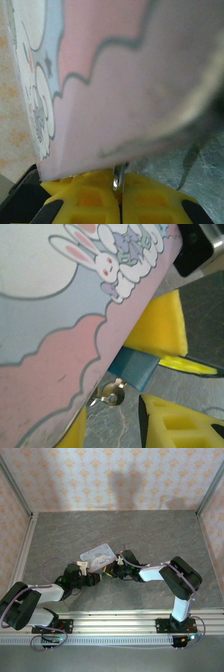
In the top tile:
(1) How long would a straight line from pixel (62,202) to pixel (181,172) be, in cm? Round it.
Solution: ~8 cm
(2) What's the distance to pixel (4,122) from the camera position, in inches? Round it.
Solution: ~22 in
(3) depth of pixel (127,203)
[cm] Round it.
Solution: ~6 cm
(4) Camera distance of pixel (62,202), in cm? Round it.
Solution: ~6 cm
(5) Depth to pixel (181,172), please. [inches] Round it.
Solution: ~4 in
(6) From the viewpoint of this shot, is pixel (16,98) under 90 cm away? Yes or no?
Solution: yes
